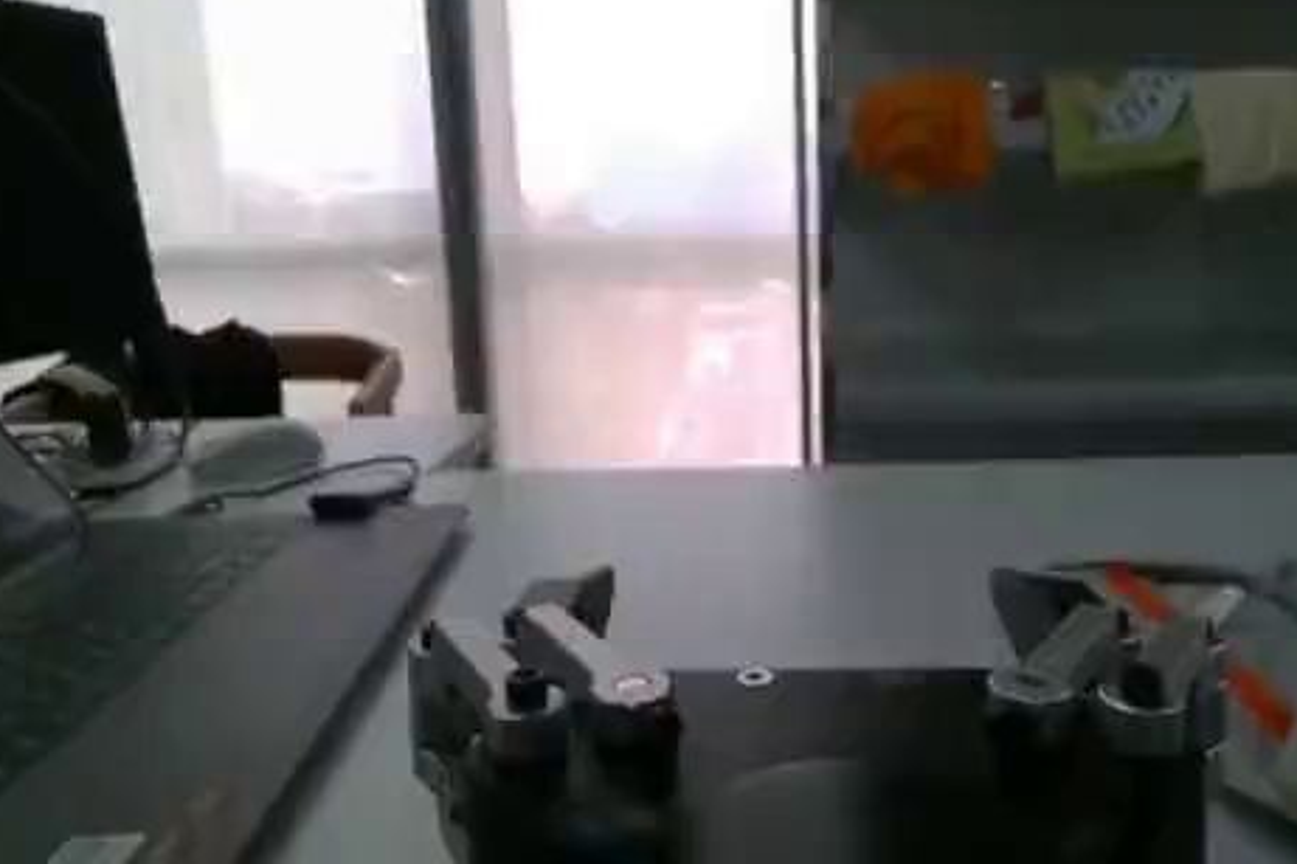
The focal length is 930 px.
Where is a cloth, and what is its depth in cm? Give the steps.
Pixel: (924, 136)
Endpoints: (853, 133), (991, 133)
Span in the image = 991 - 853 = 138 px
Real span ≈ 18.1 cm
Distance from the camera = focal length · real span / span in the image = 930 · 18.1 / 138 = 122.0 cm
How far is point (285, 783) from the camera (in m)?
0.339
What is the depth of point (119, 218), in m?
0.923
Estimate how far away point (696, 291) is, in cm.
185.8
